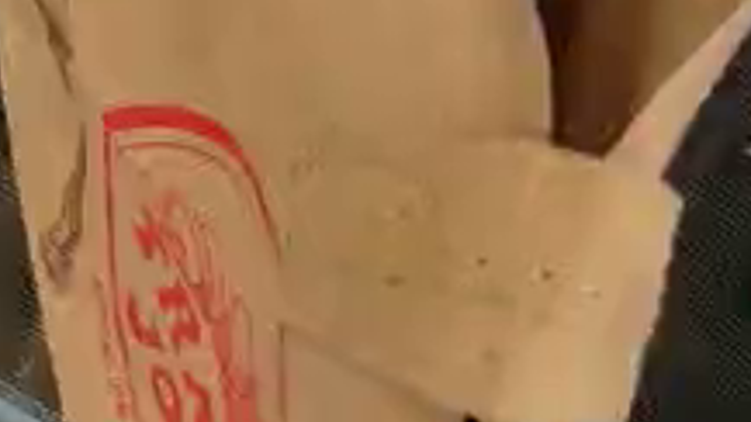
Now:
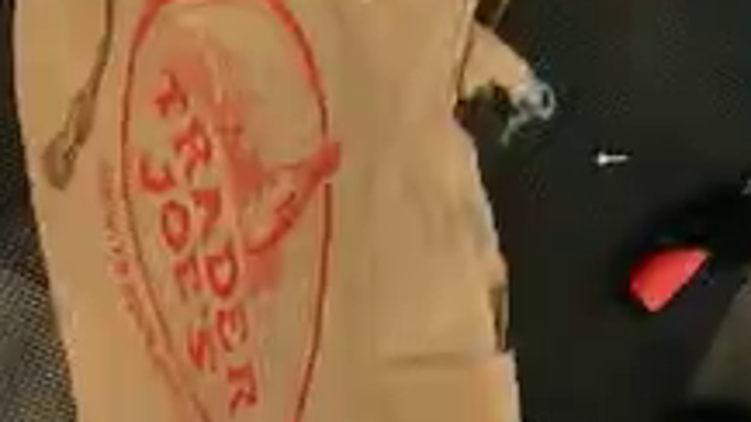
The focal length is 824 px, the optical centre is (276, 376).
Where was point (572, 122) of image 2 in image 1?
[731, 104]
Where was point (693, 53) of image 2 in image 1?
out of view
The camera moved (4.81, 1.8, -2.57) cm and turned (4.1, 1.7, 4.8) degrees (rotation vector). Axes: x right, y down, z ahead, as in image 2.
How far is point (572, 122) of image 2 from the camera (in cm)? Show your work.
In image 1: (731, 104)
Lens distortion: small
With the camera's turn undone = (731, 104) rotated by (-4.1, -1.7, -4.8) degrees = (669, 137)
Disparity in x = 669 - 572 = 97 px
Pixels from centre = 669 - 276 = 393 px
Depth = (focal length * move right - pixels from centre * move ahead) / disparity = (824 * 4.81 - 393 * (-2.57)) / 97 = (3963.44 - (-1010.01)) / 97 = 4973.45 / 97 = 51.3 cm
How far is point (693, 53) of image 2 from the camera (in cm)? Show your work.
In image 1: out of view, so can't triangulate
Estimated depth ≈ 51.4 cm
